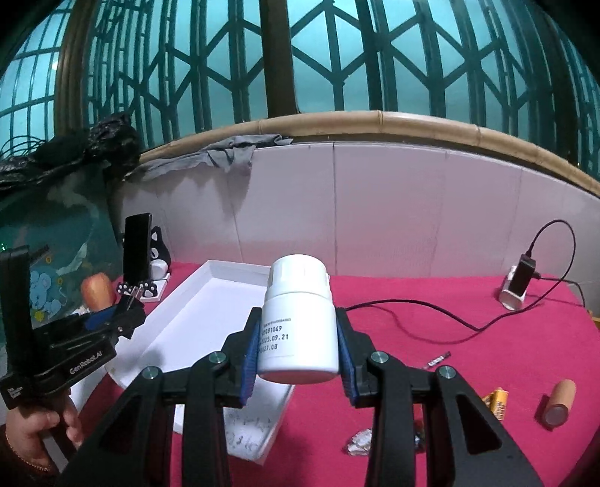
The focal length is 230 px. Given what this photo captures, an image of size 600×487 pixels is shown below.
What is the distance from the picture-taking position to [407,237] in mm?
390

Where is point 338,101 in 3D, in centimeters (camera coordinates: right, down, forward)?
(10.4, -38.8, 49.2)

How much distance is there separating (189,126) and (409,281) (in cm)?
71.8

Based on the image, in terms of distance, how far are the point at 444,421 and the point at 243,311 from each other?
0.359 m

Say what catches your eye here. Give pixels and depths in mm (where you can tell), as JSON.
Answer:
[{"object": "cardboard roll", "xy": [561, 403]}, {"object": "tray", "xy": [188, 300], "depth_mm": 395}, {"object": "white pill bottle", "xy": [298, 322], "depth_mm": 90}, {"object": "cabled charger", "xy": [519, 281]}]

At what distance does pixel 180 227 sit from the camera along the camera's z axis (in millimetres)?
475

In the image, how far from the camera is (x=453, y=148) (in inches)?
12.93

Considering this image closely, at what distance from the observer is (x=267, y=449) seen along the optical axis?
0.168 meters

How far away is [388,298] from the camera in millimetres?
381

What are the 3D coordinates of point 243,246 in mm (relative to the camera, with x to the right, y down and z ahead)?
(-111, -13, 466)

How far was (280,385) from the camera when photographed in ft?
0.824

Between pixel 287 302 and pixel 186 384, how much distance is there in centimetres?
5.3

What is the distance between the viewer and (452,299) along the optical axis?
0.349 metres

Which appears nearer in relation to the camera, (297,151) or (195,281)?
(297,151)

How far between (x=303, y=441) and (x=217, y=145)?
47.5 centimetres

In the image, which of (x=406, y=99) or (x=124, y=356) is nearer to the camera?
(x=124, y=356)

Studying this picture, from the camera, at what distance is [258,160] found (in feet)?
1.235

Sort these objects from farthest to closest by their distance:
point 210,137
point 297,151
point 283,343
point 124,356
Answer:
point 210,137, point 297,151, point 124,356, point 283,343
